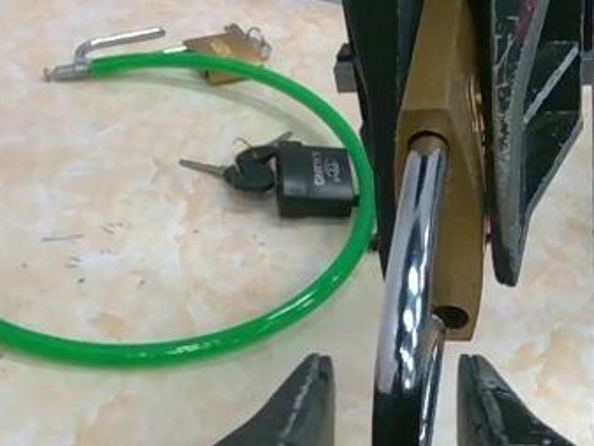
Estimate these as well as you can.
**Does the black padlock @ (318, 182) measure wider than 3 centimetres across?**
yes

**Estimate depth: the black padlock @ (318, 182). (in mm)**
496 millimetres

